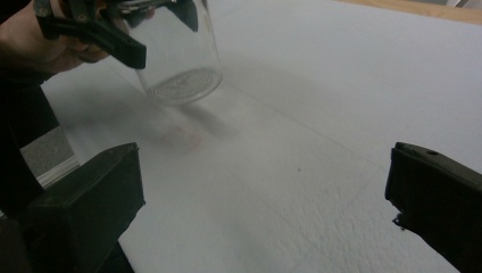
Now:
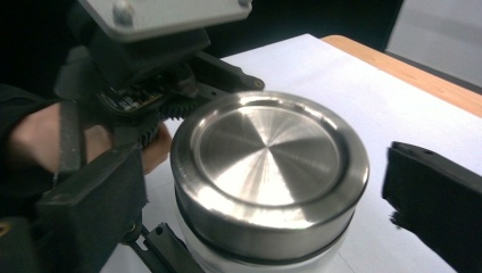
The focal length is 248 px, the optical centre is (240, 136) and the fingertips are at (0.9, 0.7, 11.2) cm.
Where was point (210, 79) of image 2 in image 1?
out of view
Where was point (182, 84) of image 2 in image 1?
out of view
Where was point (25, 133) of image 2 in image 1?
[2, 34]
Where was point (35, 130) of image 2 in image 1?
[9, 27]
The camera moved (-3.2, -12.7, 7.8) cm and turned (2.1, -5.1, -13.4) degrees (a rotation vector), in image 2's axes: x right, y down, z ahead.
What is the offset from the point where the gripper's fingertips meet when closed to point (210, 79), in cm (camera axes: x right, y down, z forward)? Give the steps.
Match in image 1: out of view, so can't triangulate
Depth by eye ≈ 15.0 cm
Right of the camera = (x - centre x) · depth / focal length = (210 - 240) · 15.0 / 248 = -1.8 cm
Down from the camera = (y - centre y) · depth / focal length = (79 - 136) · 15.0 / 248 = -3.4 cm
From the fingertips = (right, down, depth) - fingertips = (-1.8, -3.4, 15.0) - (0.9, 0.7, 11.2) = (-2.7, -4.1, 3.8) cm
Would closing now pinch that exact spot? no
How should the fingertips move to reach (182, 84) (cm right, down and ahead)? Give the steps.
Match in image 1: out of view, so can't triangulate
Depth by eye ≈ 12.5 cm
Right of the camera = (x - centre x) · depth / focal length = (182 - 240) · 12.5 / 248 = -2.9 cm
Down from the camera = (y - centre y) · depth / focal length = (84 - 136) · 12.5 / 248 = -2.6 cm
From the fingertips = (right, down, depth) - fingertips = (-2.9, -2.6, 12.5) - (0.9, 0.7, 11.2) = (-3.8, -3.3, 1.3) cm
Would closing now pinch that exact spot? no
